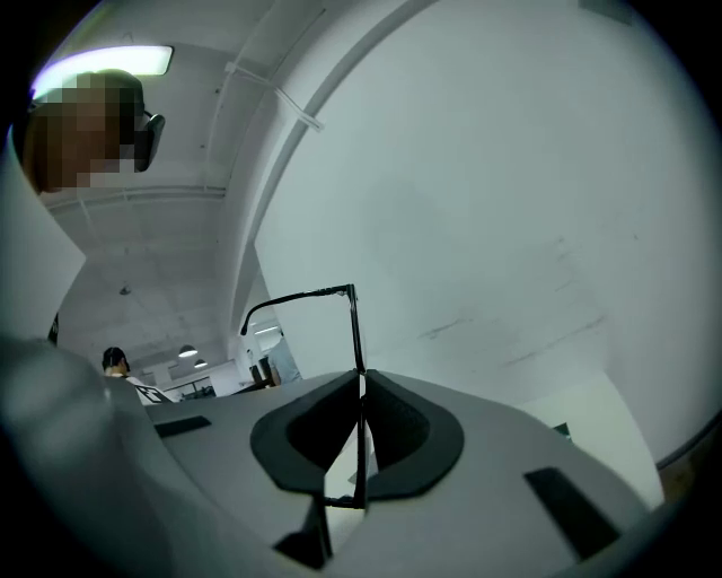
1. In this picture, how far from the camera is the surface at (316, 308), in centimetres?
about 83.2 centimetres
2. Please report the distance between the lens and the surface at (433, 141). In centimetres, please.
about 37.6 centimetres
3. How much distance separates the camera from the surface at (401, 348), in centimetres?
about 54.9 centimetres
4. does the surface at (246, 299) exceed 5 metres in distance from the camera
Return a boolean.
false
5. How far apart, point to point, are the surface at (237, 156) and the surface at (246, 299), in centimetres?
about 200.1 centimetres
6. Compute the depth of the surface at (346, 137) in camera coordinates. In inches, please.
about 21.9 inches
